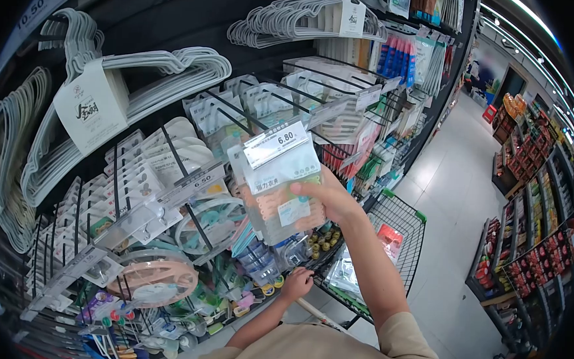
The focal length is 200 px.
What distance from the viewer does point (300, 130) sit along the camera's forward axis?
0.30 metres

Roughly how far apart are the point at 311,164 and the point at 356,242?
170 millimetres

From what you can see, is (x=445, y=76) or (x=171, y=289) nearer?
(x=171, y=289)

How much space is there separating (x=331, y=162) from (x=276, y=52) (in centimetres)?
55.3

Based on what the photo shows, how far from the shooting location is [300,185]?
306 mm

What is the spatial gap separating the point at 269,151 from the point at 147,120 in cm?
41.5

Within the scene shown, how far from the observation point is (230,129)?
0.48 m

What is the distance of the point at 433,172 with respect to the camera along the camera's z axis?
2.36 metres

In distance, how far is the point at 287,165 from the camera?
0.997ft

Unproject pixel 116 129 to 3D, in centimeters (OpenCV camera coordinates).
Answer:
(-24.2, -7.6, 20.5)

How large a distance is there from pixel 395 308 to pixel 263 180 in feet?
1.18

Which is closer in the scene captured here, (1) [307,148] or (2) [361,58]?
(1) [307,148]

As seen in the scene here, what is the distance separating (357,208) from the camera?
1.120ft

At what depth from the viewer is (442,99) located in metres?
1.24

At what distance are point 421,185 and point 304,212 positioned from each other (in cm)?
257.6

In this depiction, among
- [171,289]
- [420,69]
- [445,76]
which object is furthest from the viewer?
[445,76]

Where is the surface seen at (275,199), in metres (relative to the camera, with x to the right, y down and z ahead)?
(-0.018, 0.031, 0.318)

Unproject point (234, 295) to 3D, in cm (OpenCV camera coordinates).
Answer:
(-27.0, 60.2, 90.3)

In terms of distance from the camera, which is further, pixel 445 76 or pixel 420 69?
pixel 445 76

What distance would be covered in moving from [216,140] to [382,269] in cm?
46.7

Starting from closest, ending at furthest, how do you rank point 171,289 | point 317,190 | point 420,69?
1. point 317,190
2. point 171,289
3. point 420,69

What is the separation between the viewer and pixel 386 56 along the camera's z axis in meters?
0.58

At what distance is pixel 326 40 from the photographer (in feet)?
1.89
